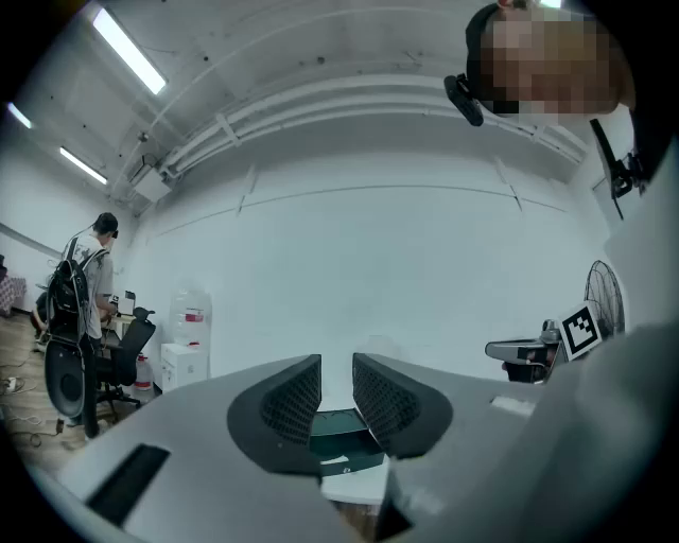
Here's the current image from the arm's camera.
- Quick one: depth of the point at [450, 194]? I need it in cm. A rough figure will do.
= 101
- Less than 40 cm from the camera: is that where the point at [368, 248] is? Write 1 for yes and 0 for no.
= 0
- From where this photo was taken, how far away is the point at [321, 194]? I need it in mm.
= 1213
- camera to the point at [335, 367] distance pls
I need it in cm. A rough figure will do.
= 84
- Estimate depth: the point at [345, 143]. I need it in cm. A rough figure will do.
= 137
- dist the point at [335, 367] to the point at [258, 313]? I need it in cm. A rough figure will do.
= 63
